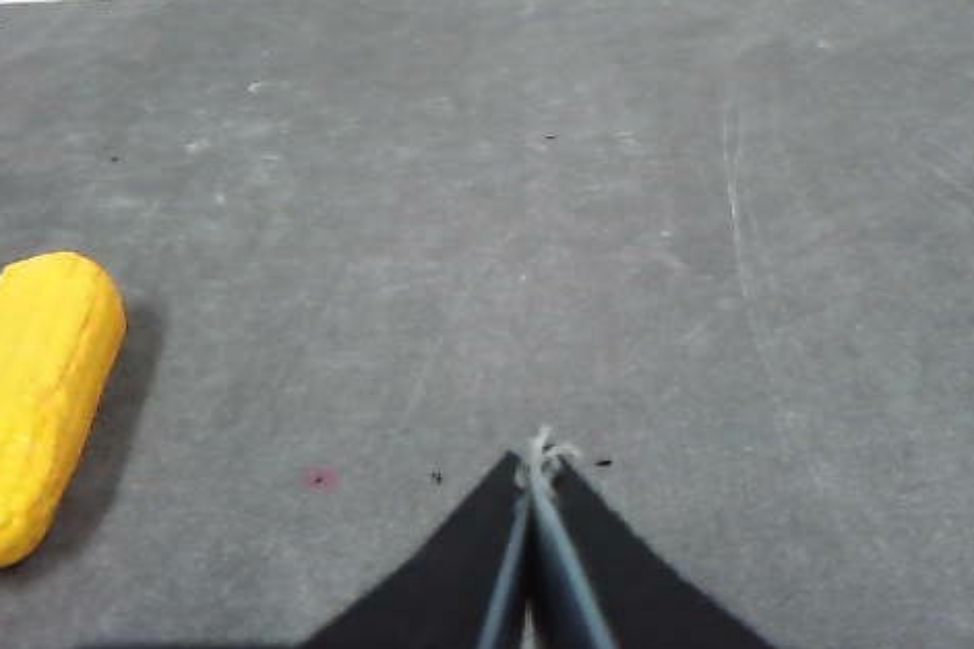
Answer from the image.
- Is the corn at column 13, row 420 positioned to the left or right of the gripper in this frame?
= left
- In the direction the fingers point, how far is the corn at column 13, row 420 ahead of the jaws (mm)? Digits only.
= 132
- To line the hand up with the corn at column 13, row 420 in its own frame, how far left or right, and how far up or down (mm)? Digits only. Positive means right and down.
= [-151, 58]
